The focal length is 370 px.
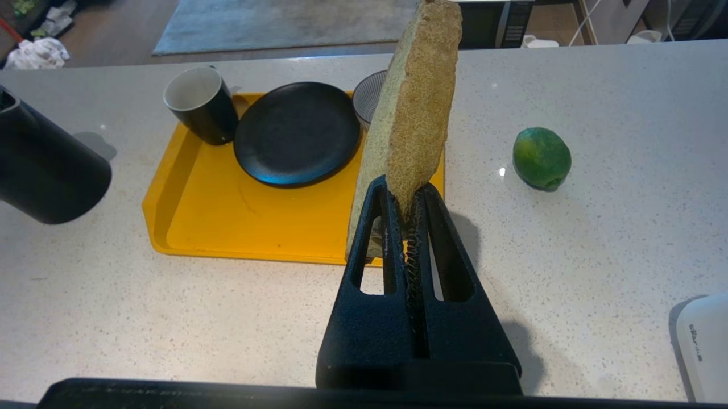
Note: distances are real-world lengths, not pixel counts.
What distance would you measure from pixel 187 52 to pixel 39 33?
123.0 centimetres

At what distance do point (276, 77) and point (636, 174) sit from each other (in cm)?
58.8

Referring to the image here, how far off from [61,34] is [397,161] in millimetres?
3373

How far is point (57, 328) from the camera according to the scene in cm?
48.6

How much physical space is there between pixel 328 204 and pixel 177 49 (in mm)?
2169

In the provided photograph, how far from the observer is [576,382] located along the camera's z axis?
1.256 ft

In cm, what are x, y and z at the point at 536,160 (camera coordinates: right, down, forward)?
(21.6, -5.7, 45.6)

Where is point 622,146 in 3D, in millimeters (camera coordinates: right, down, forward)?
(365, -84, 508)

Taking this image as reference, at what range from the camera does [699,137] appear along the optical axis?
0.499 metres

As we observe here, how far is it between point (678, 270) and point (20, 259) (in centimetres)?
90.4

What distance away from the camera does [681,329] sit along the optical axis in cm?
37.0

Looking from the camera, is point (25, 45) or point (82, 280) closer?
point (82, 280)

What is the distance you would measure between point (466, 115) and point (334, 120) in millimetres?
209

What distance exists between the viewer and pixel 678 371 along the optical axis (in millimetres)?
376

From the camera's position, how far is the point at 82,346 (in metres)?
0.468

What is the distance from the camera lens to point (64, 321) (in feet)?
1.604

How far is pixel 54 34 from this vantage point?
245.3 cm

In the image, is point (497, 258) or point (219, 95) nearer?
point (497, 258)

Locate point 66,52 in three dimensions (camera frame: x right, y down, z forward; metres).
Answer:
(-1.930, -0.992, 2.315)

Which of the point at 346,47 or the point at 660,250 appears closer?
the point at 660,250

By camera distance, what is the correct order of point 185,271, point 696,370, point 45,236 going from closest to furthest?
1. point 696,370
2. point 185,271
3. point 45,236

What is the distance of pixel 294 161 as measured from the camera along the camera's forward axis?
1.810ft

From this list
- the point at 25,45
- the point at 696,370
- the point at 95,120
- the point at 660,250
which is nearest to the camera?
the point at 696,370
